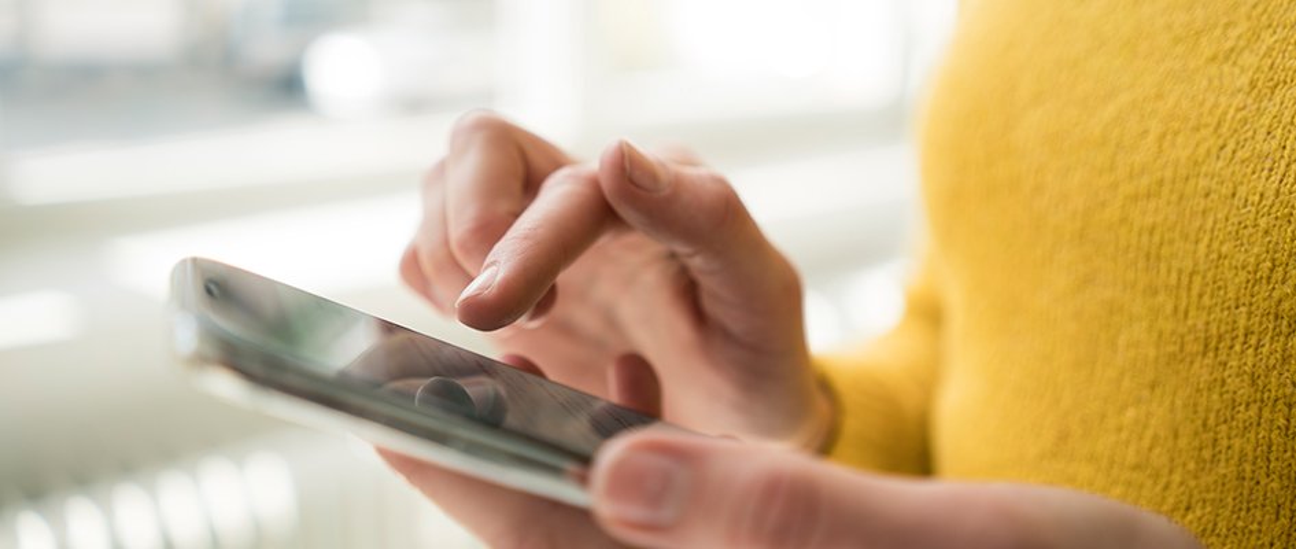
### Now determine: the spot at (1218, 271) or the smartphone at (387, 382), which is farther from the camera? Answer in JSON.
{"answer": "spot at (1218, 271)"}

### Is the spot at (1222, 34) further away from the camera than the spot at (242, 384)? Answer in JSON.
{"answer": true}

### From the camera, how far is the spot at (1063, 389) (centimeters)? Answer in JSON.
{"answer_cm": 69.9}

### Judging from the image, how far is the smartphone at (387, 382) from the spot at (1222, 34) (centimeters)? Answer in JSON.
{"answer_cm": 33.7}

